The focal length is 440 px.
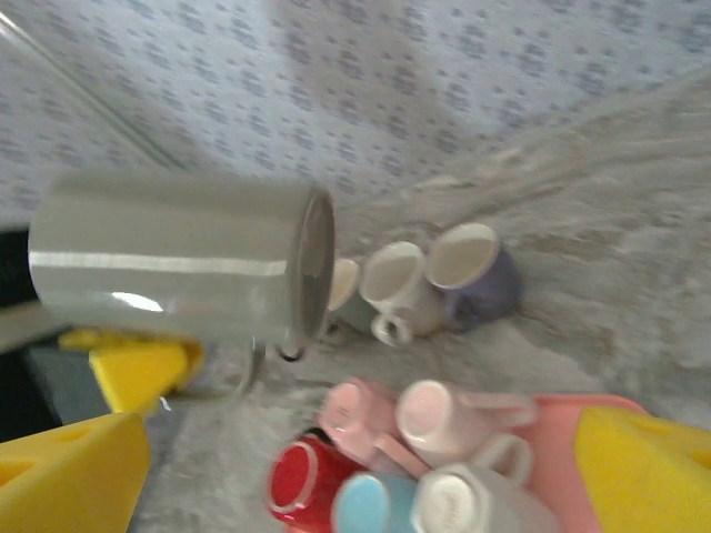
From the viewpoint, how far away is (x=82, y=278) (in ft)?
0.57

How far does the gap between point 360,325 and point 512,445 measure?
25.4 centimetres

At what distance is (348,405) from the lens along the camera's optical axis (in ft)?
1.36

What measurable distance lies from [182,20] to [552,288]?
2.223 ft

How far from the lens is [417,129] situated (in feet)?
2.40

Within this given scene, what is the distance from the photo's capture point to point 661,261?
16.57 inches

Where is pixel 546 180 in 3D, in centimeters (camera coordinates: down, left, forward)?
(-11.7, -25.6, 58.5)

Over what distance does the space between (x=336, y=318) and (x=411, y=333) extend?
9.8 cm

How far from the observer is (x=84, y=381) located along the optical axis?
19.6cm

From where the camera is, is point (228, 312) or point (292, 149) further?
point (292, 149)

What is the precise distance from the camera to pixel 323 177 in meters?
0.88

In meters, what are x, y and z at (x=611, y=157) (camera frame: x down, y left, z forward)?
(-0.137, -0.318, 0.537)

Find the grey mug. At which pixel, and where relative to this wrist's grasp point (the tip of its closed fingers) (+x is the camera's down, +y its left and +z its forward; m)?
(168, 261), offset (-0.038, 0.076, 0.078)

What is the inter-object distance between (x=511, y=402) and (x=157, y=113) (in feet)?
2.73

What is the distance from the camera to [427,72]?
64.9 cm

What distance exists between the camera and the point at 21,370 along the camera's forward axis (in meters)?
0.20

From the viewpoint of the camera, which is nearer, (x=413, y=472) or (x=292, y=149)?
(x=413, y=472)

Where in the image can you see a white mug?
(394,283)

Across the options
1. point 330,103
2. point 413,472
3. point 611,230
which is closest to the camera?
point 413,472

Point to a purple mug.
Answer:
(478,272)
